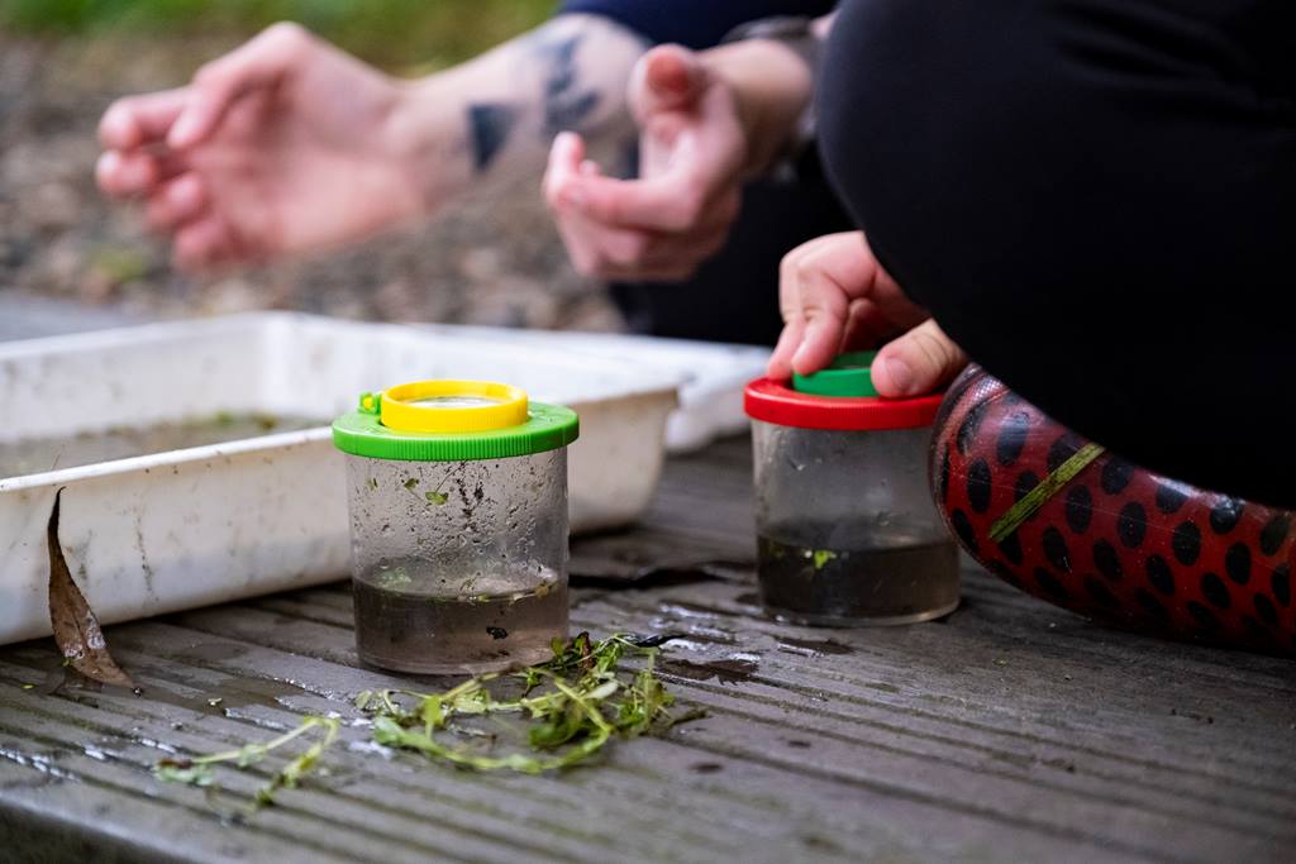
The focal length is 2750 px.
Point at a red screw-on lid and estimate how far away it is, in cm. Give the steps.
Location: (835, 410)
Edges: (743, 401), (934, 415)
Span in pixels = √((934 - 743)² + (415 - 401)²) = 192 px
True span ≈ 6.1 cm
Depth = focal length × true span / span in pixels = 2750 × 6.1 / 192 = 87.4 cm
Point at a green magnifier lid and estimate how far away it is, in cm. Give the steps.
Location: (841, 377)
Edges: (792, 387), (870, 371)
Span in pixels = √((870 - 792)² + (387 - 371)²) = 80 px
True span ≈ 2.5 cm
Depth = focal length × true span / span in pixels = 2750 × 2.5 / 80 = 85.9 cm
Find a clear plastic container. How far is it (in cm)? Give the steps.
Location: (457, 528)
Edges: (452, 382), (463, 672)
Span in pixels = √((463 - 452)² + (672 - 382)²) = 290 px
True span ≈ 8.7 cm
Depth = focal length × true span / span in pixels = 2750 × 8.7 / 290 = 82.5 cm
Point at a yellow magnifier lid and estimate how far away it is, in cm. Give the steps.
Location: (449, 407)
Edges: (361, 407), (528, 406)
Span in pixels = √((528 - 361)² + (407 - 406)²) = 167 px
True span ≈ 5.0 cm
Depth = focal length × true span / span in pixels = 2750 × 5.0 / 167 = 82.3 cm
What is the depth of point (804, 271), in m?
0.895
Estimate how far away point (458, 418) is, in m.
0.811
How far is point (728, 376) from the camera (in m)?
1.169
